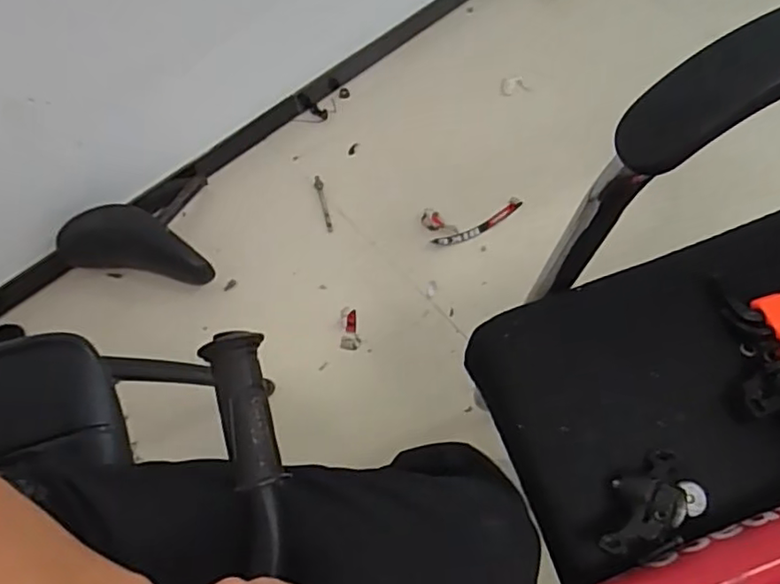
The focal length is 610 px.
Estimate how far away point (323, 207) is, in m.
1.05
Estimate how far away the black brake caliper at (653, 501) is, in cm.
39.0
